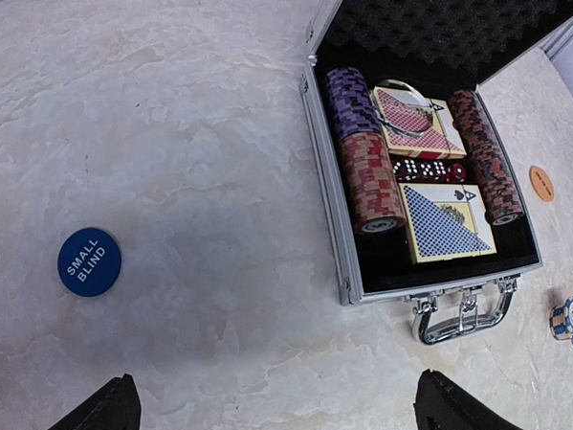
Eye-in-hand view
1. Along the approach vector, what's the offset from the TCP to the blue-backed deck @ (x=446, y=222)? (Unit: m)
about 0.159 m
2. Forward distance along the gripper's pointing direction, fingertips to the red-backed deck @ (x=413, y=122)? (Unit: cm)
about 21.9 cm
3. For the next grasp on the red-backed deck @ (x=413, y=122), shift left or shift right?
right
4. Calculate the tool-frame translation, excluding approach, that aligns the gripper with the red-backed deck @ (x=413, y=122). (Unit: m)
right by 0.124 m; up by 0.054 m
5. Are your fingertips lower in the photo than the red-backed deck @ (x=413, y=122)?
yes
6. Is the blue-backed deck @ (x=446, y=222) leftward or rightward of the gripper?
right
